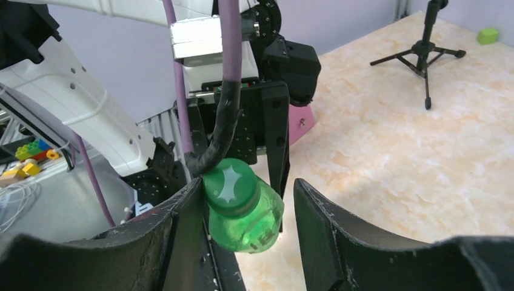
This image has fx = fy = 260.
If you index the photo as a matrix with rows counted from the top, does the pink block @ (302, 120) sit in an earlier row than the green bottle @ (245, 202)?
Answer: yes
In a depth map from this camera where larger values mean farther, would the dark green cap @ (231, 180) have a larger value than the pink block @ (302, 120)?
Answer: no
